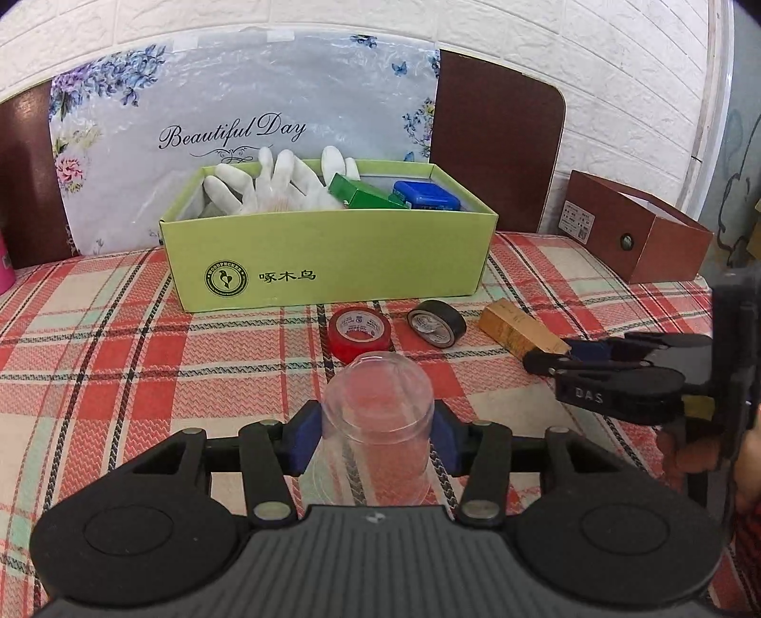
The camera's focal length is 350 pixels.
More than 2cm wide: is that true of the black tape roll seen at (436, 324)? Yes.
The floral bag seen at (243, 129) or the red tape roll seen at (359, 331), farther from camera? The floral bag.
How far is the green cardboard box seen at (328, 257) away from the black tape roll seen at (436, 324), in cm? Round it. About 10cm.
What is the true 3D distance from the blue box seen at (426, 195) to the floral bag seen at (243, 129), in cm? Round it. About 22cm.
